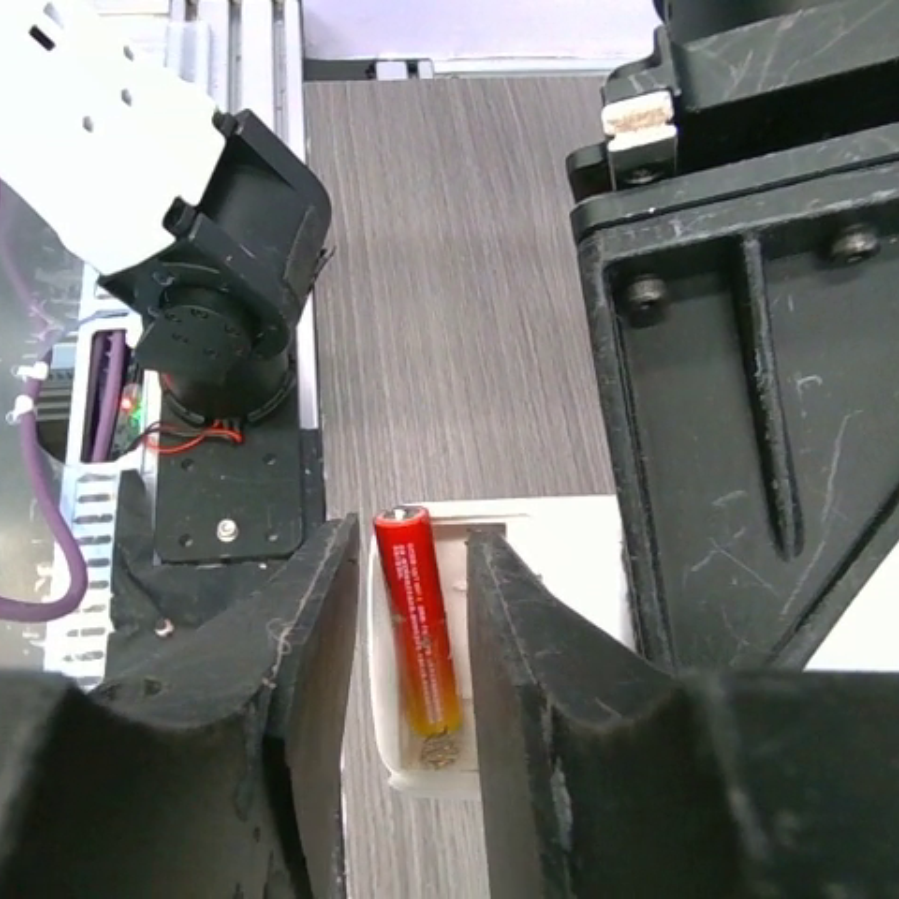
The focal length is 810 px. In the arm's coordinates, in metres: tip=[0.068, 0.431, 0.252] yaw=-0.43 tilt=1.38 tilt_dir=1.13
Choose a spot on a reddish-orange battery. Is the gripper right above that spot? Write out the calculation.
Reddish-orange battery: at (401, 525)
Going straight down, the gripper lands at: (409, 543)
Gap right in the image ≈ -0.002 m
Gap up in the image ≈ 0.000 m
Image right, in the arm's axes = (cos(yaw), sin(yaw)) = (cos(-0.43), sin(-0.43)) = (0.909, -0.417)
Image up, in the arm's axes = (-sin(yaw), cos(yaw)) = (0.417, 0.909)
Move = gap right × image right + gap up × image up = -0.002 × (0.909, -0.417) + 0.000 × (0.417, 0.909) = (-0.002, 0.001) m
Target = tip + move = (0.068, 0.431) + (-0.002, 0.001) = (0.066, 0.432) m
Length of the move = √((-0.002)² + 0.001²) = 0.002 m
Lined up (within 0.02 m)? 0.002 < 0.02, so yes
